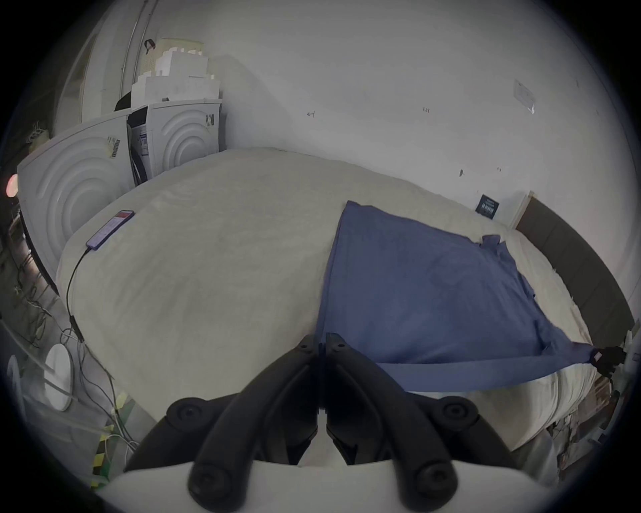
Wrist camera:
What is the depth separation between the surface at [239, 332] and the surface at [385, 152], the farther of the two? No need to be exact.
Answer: 77 centimetres
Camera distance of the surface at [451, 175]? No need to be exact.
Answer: 93 centimetres
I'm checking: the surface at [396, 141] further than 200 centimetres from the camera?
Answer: nope
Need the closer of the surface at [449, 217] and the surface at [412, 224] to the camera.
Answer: the surface at [412, 224]
